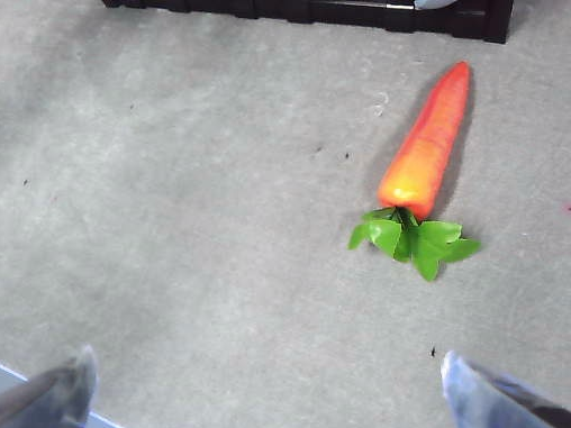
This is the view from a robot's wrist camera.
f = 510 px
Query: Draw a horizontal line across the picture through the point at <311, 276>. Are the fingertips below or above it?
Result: Below.
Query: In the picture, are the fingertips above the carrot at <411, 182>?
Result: No.
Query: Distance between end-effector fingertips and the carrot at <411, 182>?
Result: 23.8 cm.
